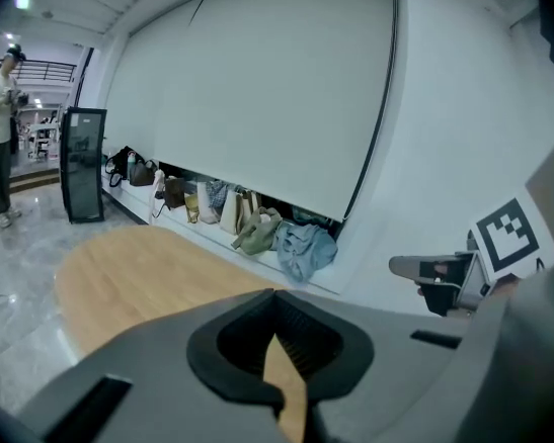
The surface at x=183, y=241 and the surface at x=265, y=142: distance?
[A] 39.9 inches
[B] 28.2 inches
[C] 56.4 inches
[B] 28.2 inches
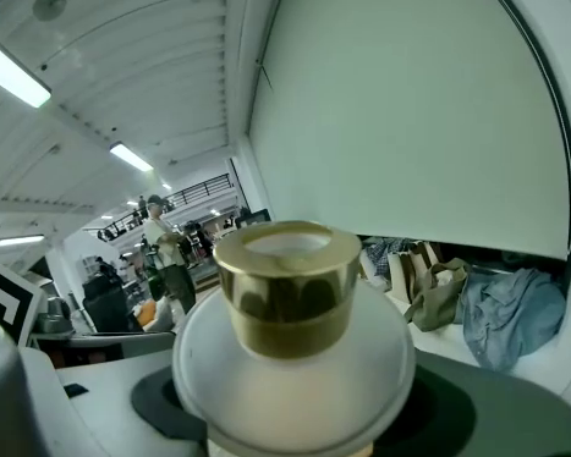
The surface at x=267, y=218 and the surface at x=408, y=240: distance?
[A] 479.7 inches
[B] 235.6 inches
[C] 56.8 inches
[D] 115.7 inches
[C] 56.8 inches
